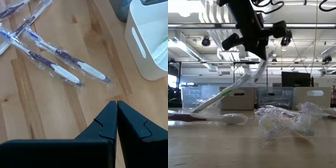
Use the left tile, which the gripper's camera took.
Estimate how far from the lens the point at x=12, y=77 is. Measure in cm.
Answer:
about 29.7 cm
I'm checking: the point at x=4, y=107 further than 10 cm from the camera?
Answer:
yes
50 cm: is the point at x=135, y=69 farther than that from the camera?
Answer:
no
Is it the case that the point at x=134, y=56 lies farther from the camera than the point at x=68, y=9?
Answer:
no
